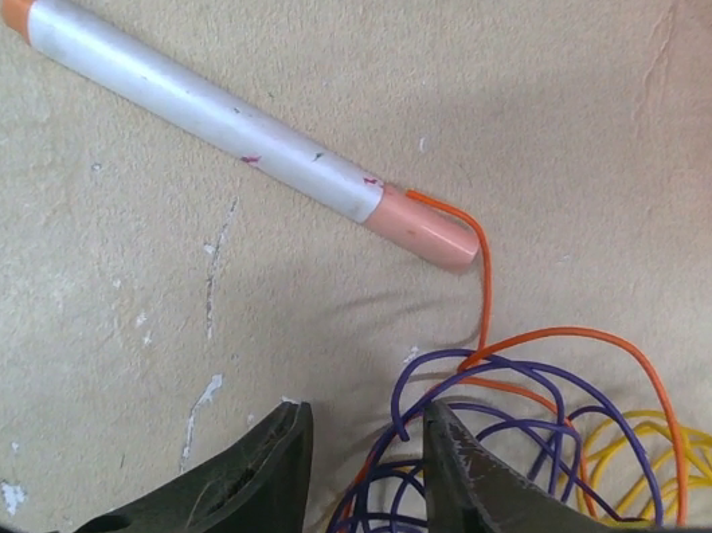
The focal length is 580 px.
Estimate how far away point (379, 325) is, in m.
0.16
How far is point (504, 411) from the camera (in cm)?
17.7
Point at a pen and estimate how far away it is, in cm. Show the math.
Position in the image: (220, 117)
Edge pixels: (225, 152), (251, 106)
Apparent size = sqrt((251 - 225)^2 + (152 - 106)^2) = 53 px
Physical size: about 1.3 cm
Distance from the camera = focal length * physical size / apparent size = 580 * 1.3 / 53 = 14.2 cm
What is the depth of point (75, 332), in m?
0.14
